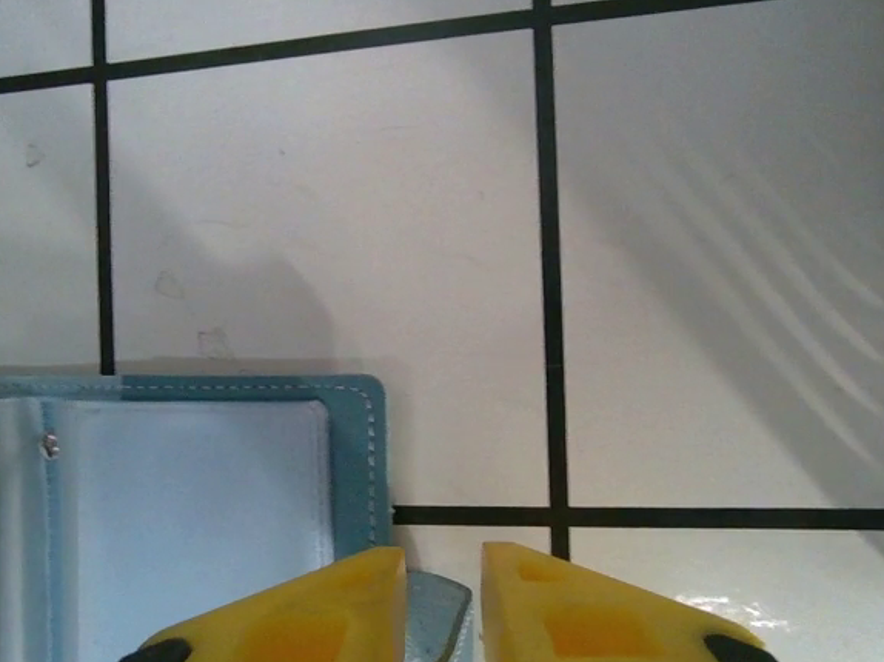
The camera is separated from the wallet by 12.6cm.
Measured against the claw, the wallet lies left.
